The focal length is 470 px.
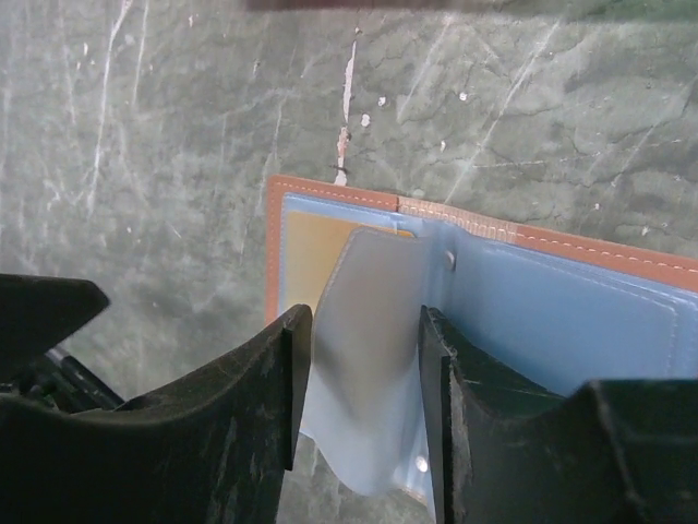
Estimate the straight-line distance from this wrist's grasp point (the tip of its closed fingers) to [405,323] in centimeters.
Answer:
1.3

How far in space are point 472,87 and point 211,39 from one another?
12.4 cm

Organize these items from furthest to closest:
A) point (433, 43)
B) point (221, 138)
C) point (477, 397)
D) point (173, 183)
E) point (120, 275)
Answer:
point (120, 275) → point (173, 183) → point (221, 138) → point (433, 43) → point (477, 397)

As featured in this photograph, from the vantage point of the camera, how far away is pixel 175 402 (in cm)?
7.6

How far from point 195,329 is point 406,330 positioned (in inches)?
5.39

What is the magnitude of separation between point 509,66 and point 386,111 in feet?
0.14

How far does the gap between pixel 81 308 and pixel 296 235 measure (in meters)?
0.09

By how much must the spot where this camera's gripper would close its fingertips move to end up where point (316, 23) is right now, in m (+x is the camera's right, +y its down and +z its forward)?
(-0.016, -0.101, 0.015)

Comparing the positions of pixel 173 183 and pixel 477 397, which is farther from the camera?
pixel 173 183

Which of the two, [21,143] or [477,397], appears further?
[21,143]

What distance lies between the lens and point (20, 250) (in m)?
0.40

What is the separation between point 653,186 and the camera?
107 millimetres

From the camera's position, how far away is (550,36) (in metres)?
0.12

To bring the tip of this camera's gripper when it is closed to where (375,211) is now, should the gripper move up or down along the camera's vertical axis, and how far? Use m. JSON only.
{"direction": "up", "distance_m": 0.035}

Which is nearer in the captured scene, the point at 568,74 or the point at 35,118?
the point at 568,74

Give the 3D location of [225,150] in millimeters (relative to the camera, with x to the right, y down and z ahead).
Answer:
(-53, -48, 207)

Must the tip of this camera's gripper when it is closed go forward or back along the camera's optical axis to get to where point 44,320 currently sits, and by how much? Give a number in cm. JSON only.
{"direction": "forward", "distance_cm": 3.4}

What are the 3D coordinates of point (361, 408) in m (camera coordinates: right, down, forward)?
(0.004, 0.048, 0.154)

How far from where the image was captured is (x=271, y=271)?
201mm

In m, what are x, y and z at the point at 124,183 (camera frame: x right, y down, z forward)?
(-0.123, -0.043, 0.268)

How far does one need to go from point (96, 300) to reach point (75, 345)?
0.657ft

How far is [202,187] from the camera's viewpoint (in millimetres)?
223

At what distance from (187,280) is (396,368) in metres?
0.14

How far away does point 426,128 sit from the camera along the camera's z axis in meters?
0.14

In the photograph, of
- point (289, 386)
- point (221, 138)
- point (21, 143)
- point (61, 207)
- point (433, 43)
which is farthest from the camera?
point (21, 143)

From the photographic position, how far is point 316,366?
15.1 centimetres

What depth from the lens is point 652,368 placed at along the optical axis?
107mm
